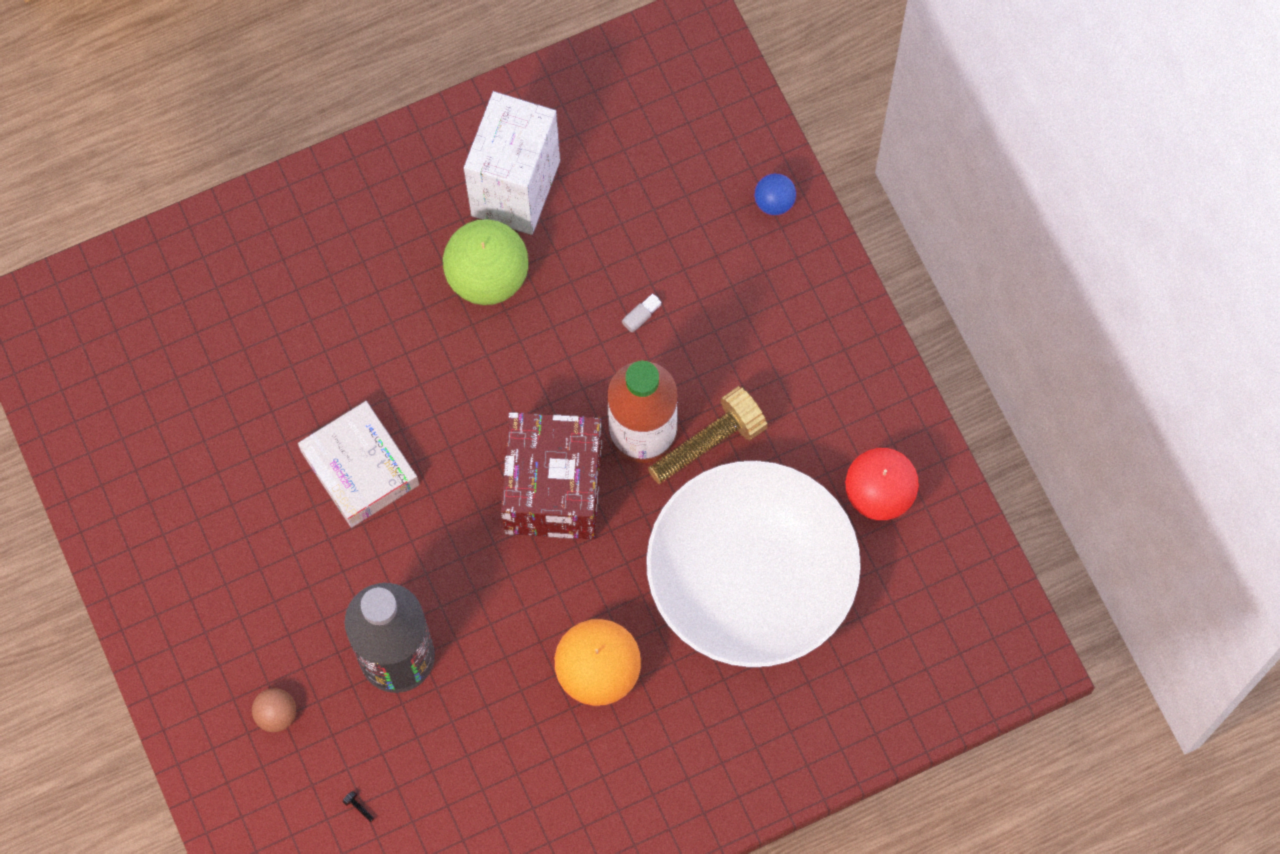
The estimated depth of the box at 512,162 from the camera is 2.62 metres.
From the viewpoint of this photo, the bolt at 358,806 is 2.54 metres away.
The distance from the box at 512,162 to the point at 1099,192 is 0.59 metres.
